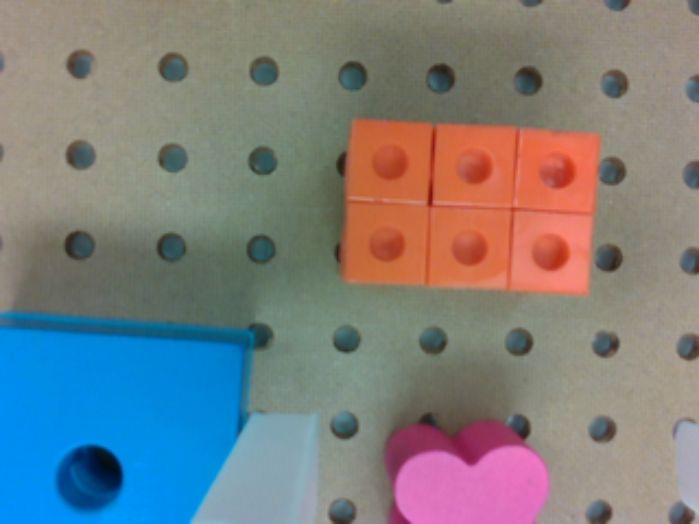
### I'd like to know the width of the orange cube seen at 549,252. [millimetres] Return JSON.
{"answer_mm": 18}

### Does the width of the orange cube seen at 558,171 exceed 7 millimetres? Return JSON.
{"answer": true}

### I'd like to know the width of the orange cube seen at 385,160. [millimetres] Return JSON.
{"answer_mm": 19}

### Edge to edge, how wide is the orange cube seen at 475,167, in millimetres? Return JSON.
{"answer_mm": 18}

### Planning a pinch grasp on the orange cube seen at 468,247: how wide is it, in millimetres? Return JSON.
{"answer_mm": 17}

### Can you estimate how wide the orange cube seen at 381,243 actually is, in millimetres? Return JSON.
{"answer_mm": 19}

